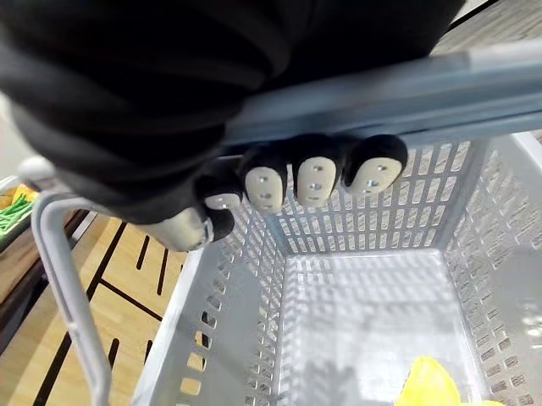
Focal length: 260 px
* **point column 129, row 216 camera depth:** 7.0 centimeters
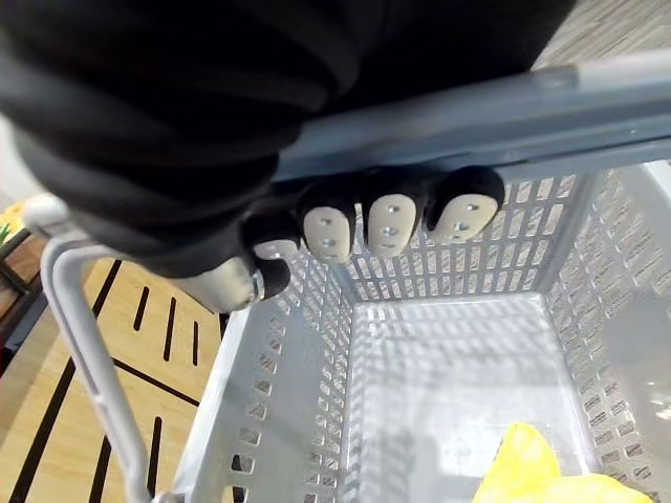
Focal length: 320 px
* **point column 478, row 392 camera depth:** 29.8 centimeters
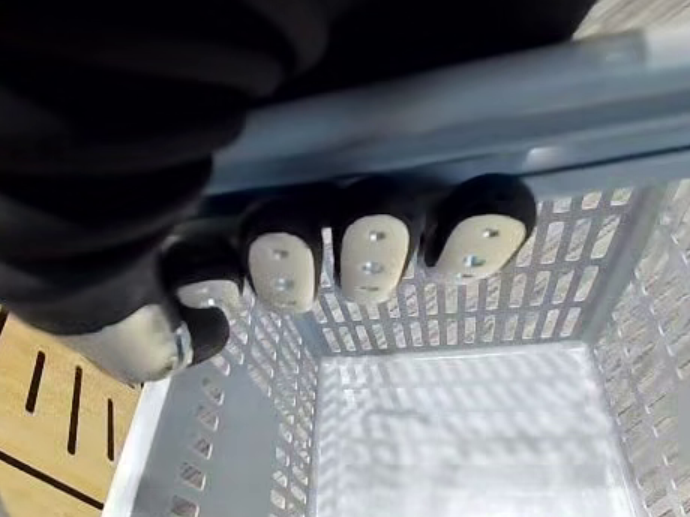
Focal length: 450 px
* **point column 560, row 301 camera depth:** 32.7 centimeters
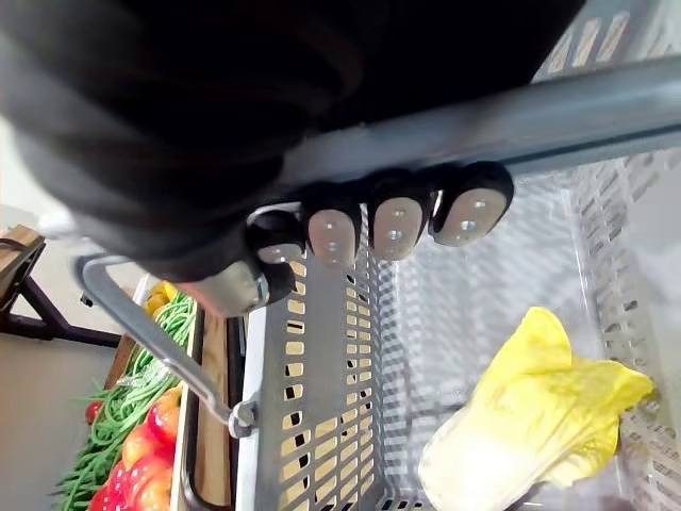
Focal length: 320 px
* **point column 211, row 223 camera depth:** 6.2 centimeters
